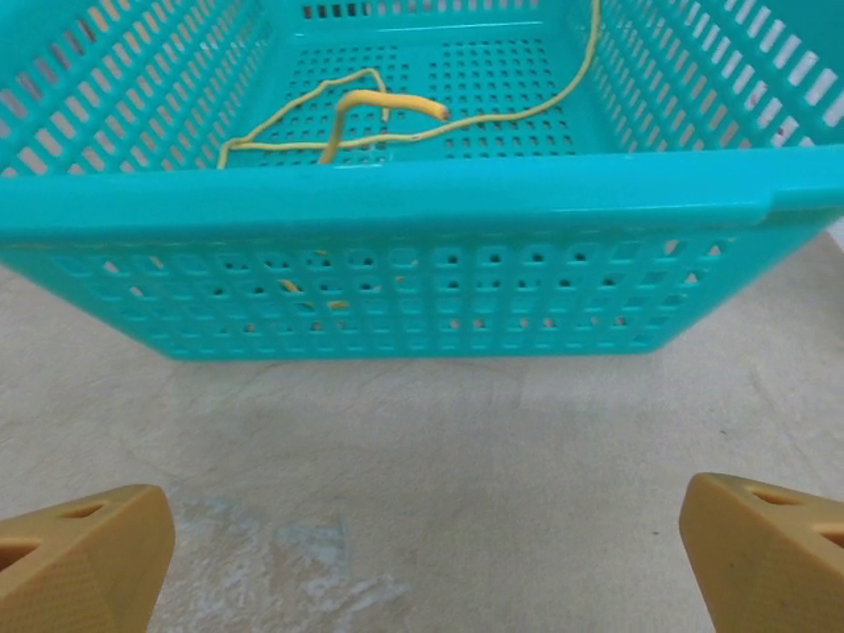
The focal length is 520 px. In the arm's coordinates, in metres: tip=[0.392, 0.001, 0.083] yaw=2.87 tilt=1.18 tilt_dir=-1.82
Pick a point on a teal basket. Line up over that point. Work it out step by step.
Teal basket: at (608, 249)
Where the gripper would land: (432, 591)
Offset right in the image ≈ 0.043 m
Offset up in the image ≈ 0.051 m
Image right, in the arm's axes = (cos(yaw), sin(yaw)) = (cos(2.87), sin(2.87)) = (-0.963, 0.268)
Image up, in the arm's axes = (-sin(yaw), cos(yaw)) = (-0.268, -0.963)
Move = offset right × image right + offset up × image up = 0.043 × (-0.963, 0.268) + 0.051 × (-0.268, -0.963) = (-0.055, -0.038) m
Goal = tip + move = (0.392, 0.001) + (-0.055, -0.038) = (0.337, -0.037) m
Distance to move = √((-0.055)² + (-0.038)²) = 0.067 m
Lined up before moving (within 0.02 m)? 0.067 ≥ 0.02, so no
